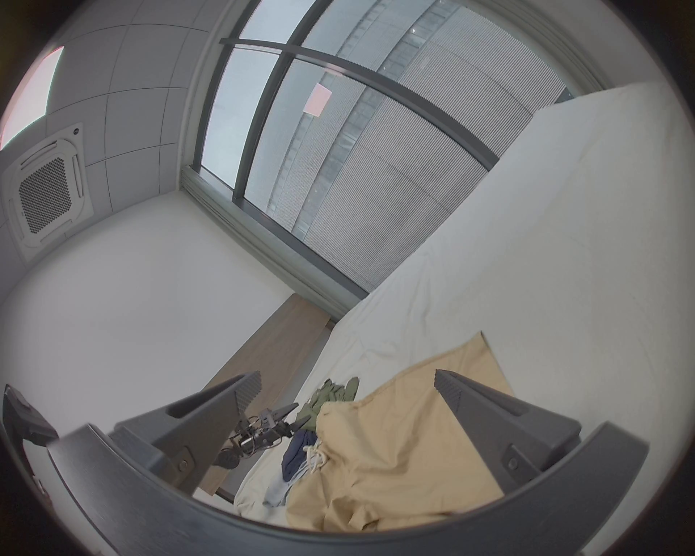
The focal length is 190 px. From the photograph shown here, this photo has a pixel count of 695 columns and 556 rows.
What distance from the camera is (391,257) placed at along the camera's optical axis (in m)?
1.497

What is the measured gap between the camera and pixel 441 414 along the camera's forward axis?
0.759 feet

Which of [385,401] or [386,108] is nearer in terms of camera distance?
[385,401]

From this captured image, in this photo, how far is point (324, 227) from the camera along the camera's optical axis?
1.595 metres

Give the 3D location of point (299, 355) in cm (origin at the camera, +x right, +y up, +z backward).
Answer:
(-33.6, -54.9, -127.2)

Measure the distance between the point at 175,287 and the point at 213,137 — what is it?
1689 mm

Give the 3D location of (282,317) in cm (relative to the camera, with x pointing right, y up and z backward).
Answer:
(-50.9, -30.4, -142.2)

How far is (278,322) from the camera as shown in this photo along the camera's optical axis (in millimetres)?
1378

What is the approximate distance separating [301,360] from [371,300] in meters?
0.657

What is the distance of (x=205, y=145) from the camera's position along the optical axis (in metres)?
1.585

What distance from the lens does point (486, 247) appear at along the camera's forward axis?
16.17 inches

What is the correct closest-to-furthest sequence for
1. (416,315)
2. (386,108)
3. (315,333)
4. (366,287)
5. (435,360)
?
(435,360) < (416,315) < (386,108) < (315,333) < (366,287)

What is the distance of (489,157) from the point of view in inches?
31.71

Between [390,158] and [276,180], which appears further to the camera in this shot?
[276,180]

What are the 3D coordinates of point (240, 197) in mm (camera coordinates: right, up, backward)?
(-1124, 862, -1742)

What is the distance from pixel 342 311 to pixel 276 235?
3.036ft

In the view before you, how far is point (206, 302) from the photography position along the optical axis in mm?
1220

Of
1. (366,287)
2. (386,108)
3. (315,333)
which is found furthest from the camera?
(366,287)

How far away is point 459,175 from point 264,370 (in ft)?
5.875

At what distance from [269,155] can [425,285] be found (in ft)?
5.478

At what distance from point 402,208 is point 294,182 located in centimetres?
92.8

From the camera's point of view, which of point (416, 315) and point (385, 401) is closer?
point (385, 401)

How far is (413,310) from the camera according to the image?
569mm
